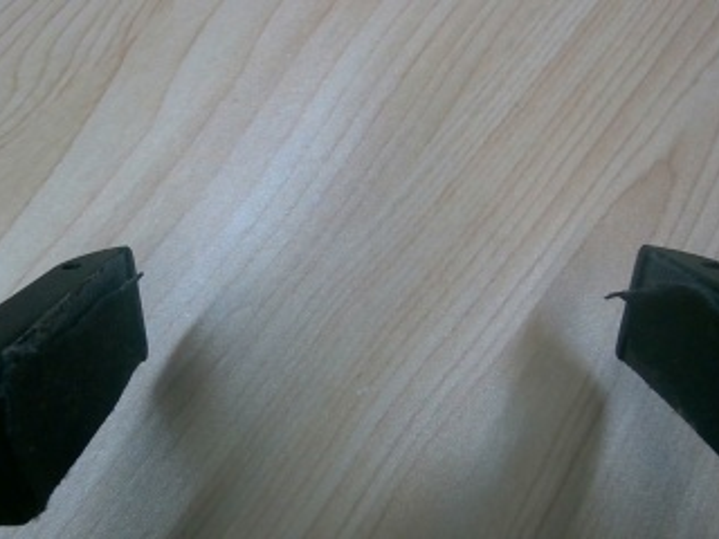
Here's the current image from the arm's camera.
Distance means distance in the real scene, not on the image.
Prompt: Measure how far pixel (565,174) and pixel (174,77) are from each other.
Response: That's roughly 4.1 in.

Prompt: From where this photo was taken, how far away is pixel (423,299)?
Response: 4.3 in from the camera.

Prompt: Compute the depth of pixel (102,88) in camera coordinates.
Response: The camera is 5.0 in from pixel (102,88).

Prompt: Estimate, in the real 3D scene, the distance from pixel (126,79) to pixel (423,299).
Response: Around 3.8 in, point to point.

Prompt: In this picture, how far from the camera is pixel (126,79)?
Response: Close to 5.0 in.

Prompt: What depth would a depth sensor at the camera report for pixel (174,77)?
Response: Pixel (174,77) sits about 5.1 in away.

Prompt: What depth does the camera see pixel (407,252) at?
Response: 4.4 in.

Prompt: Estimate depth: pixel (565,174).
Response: Looks like 4.8 in.

